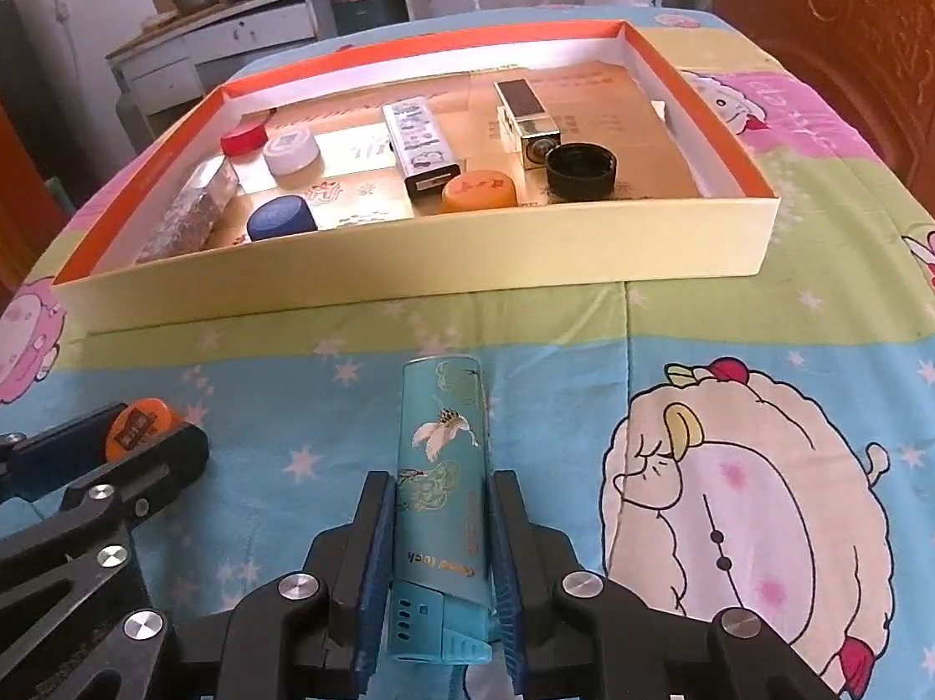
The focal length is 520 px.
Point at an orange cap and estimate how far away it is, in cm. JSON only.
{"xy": [480, 190], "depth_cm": 19.4}
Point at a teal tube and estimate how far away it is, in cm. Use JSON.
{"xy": [443, 620], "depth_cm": 9.8}
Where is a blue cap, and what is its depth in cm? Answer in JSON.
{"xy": [279, 217], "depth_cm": 20.8}
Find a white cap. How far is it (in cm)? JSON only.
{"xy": [294, 149], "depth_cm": 24.6}
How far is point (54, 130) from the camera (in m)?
1.92
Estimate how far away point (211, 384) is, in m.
0.17
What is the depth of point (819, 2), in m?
0.44
